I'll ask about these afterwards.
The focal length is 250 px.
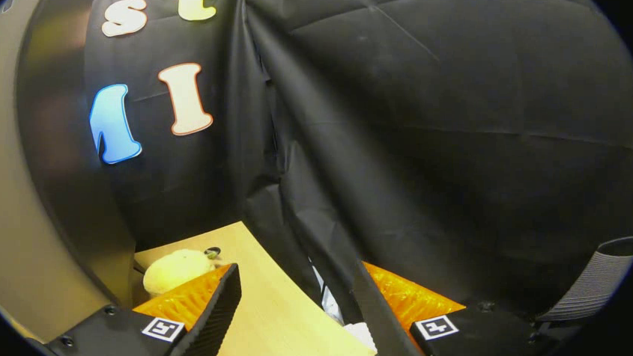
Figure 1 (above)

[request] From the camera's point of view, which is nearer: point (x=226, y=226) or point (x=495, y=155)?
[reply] point (x=495, y=155)
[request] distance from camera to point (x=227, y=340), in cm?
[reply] about 34.5 cm
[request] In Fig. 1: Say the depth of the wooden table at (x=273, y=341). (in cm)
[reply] about 34.6 cm
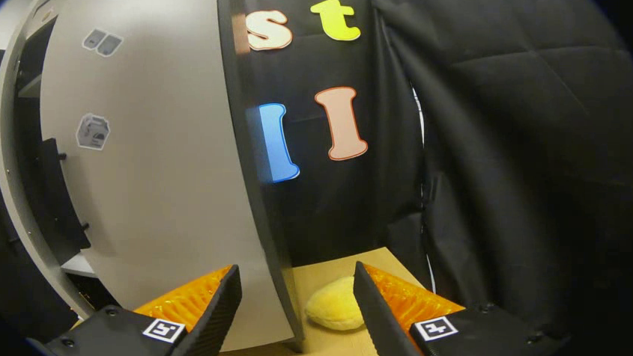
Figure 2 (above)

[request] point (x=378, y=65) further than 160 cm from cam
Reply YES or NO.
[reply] NO
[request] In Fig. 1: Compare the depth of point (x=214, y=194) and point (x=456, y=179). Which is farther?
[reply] point (x=214, y=194)
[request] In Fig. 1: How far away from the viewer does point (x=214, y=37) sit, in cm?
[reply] about 76.1 cm
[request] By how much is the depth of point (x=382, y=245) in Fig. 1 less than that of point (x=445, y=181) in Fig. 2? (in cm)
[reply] 15.8 cm
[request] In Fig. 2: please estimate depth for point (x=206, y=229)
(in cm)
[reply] about 25.3 cm
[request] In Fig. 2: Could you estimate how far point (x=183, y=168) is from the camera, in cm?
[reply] about 22.9 cm
